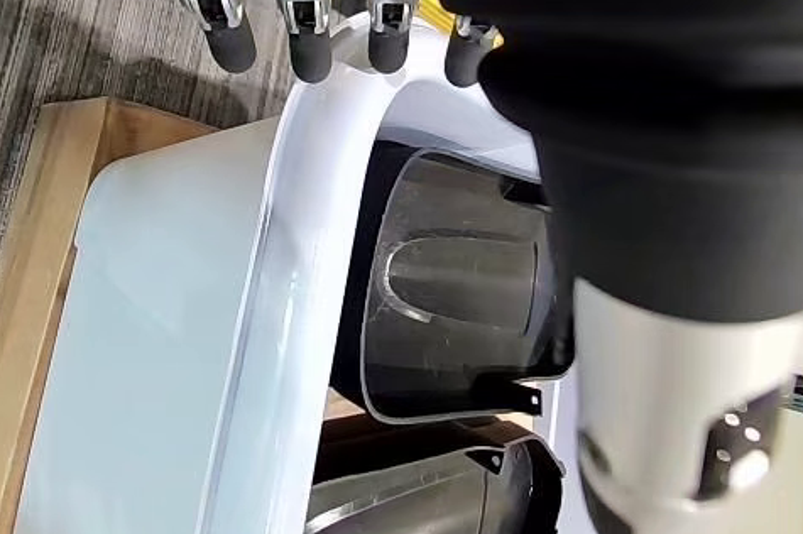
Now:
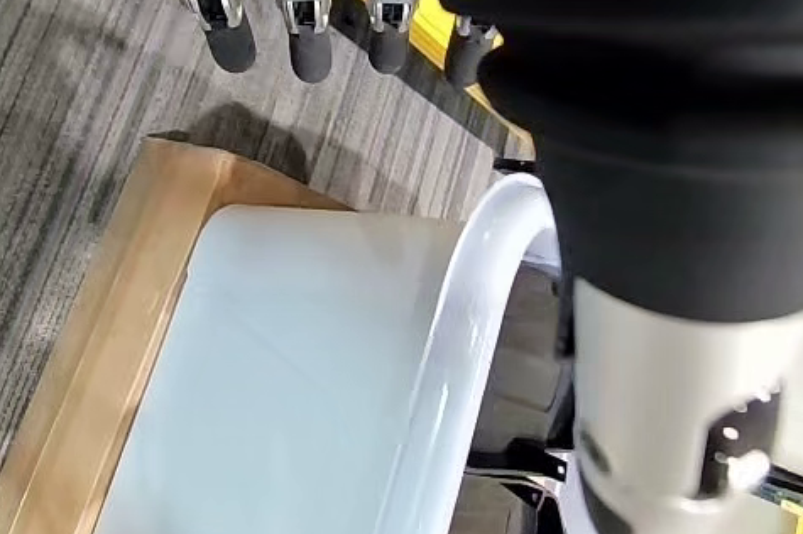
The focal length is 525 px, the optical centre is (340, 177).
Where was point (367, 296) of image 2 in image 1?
[223, 221]
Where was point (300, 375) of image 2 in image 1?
[162, 338]
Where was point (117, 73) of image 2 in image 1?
out of view
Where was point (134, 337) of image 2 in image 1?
[30, 326]
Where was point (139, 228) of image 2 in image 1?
[36, 205]
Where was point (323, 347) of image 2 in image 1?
[183, 297]
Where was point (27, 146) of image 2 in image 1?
out of view
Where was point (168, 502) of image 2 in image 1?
[60, 513]
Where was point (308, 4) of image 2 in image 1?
on the gripper
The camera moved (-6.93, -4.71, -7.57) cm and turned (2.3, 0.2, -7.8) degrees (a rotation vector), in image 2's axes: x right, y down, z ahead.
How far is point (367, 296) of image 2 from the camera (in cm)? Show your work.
In image 1: (223, 221)
Lens distortion: small
Without the rotation = (223, 221) rotated by (-2.3, -0.2, 7.8) degrees = (214, 226)
Disparity in x = 214 − 367 = -153 px
Pixels from centre = 214 − 340 = -126 px
Depth = (focal length × move right − pixels from centre × move ahead) ÷ disparity = (525 × (-6.93) − (-126) × (-7.57)) ÷ (-153) = (-3638.25 − 953.82) ÷ (-153) = -4592.07 ÷ (-153) = 30.0 cm
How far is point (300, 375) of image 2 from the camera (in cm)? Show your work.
In image 1: (162, 338)
Lens distortion: small
Without the rotation = (162, 338) rotated by (-2.3, -0.2, 7.8) degrees = (136, 335)
Disparity in x = 136 − 300 = -164 px
Pixels from centre = 136 − 340 = -204 px
Depth = (focal length × move right − pixels from centre × move ahead) ÷ disparity = (525 × (-6.93) − (-204) × (-7.57)) ÷ (-164) = (-3638.25 − 1544.28) ÷ (-164) = -5182.53 ÷ (-164) = 31.6 cm
